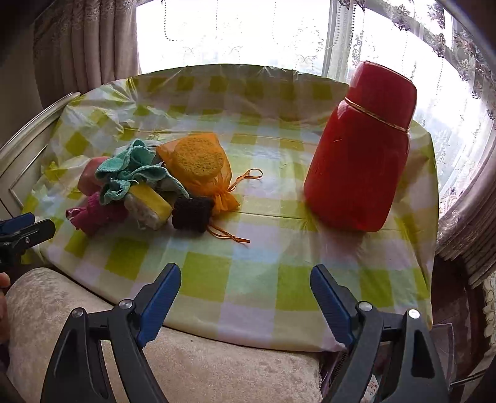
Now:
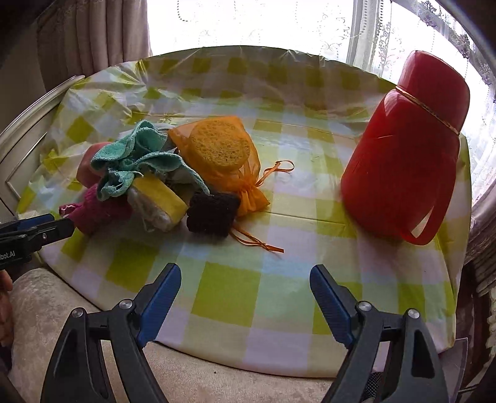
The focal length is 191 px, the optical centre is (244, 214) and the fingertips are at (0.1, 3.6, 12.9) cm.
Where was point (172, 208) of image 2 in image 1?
[161, 209]
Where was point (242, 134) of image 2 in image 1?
[217, 148]
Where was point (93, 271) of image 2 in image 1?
[93, 265]
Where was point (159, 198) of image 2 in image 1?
[150, 201]
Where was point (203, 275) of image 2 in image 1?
[185, 263]
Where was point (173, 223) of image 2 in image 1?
[161, 221]
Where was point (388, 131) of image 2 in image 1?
[337, 137]
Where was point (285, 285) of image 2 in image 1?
[252, 269]
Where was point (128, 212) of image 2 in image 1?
[125, 214]
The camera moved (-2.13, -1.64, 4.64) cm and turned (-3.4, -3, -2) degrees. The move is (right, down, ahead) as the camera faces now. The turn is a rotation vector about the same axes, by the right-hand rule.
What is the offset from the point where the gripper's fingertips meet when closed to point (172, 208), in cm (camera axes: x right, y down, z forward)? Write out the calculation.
In image 1: (161, 209)
Lens distortion: small
Without the rotation = (161, 209) rotated by (3.4, 3, 2) degrees = (173, 195)
Shift in y = 195 - 208 = -13 px
Pixels from centre = 195 - 214 = -19 px
Depth = (focal length * move down - pixels from centre * move ahead) / shift = (191 * (-1.64) - (-19) * 4.64) / (-13) = (-313.24 - (-88.16)) / (-13) = -225.08 / (-13) = 17.3 cm
Right of the camera: about -6.8 cm
Down from the camera: about -0.6 cm
From the fingertips = (right, down, depth) - fingertips = (-6.8, -0.6, 17.3) - (0.1, 3.6, 12.9) = (-6.9, -4.2, 4.4) cm
Is that point where the fingertips would close? no
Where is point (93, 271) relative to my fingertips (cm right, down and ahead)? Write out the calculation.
In image 1: (93, 265)
Lens distortion: too large to triangulate
Depth by eye: about 16.8 cm
Right of the camera: about -18.2 cm
Down from the camera: about 6.9 cm
From the fingertips = (right, down, depth) - fingertips = (-18.2, 6.9, 16.8) - (0.1, 3.6, 12.9) = (-18.3, 3.3, 3.9) cm
Is that point where the fingertips would close? no
